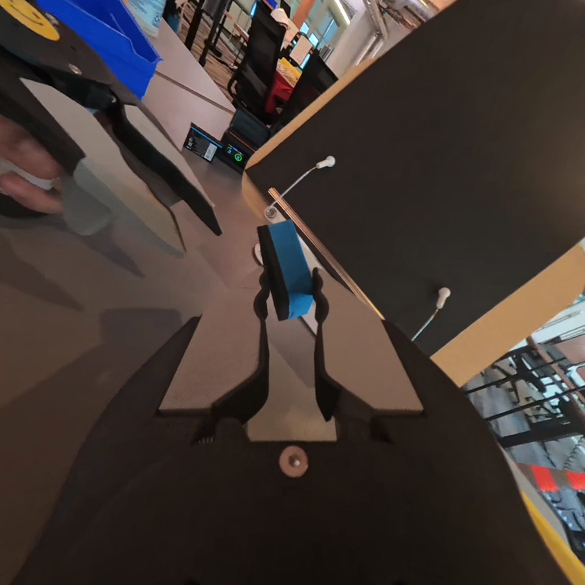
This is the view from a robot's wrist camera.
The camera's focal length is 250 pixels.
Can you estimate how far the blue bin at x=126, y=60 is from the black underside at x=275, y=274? 13.6 inches
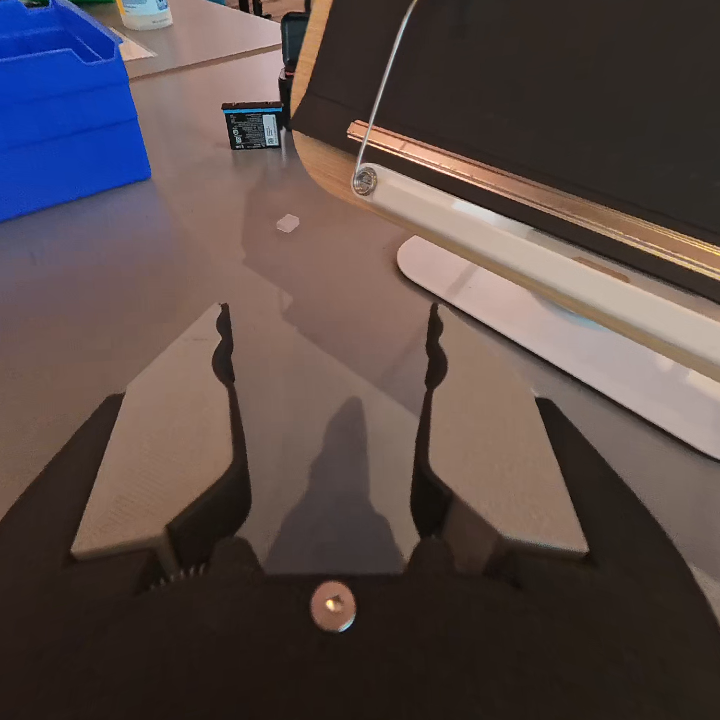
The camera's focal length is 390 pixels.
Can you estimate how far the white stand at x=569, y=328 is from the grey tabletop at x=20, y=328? 13.1 inches
